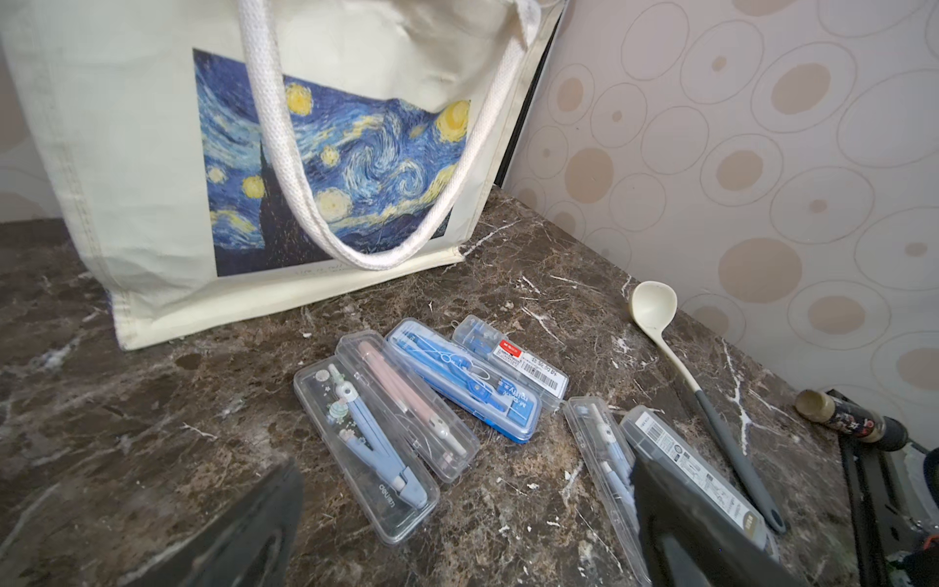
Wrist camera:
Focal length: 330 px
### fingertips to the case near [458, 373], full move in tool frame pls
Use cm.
In the end effector's own frame, reaching the case near [458, 373] takes a move of 0.7 centimeters to the left, 11.6 centimeters down and 18.1 centimeters forward.

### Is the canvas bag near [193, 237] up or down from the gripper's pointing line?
Go up.

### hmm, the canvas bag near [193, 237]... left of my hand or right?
I'm going with left.

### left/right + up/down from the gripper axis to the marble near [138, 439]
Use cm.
You'd move 21.1 centimeters to the left and 8.6 centimeters down.

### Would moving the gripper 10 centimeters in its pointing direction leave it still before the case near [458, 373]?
Yes.

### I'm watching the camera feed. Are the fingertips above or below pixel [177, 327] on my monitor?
In the picture, the fingertips are below pixel [177, 327].

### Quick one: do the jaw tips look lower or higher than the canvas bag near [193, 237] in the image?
In the image, the jaw tips appear lower than the canvas bag near [193, 237].

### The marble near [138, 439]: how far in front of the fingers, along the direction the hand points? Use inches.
The marble near [138, 439] is 3.4 inches ahead.

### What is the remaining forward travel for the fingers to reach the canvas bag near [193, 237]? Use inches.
Roughly 5.8 inches.

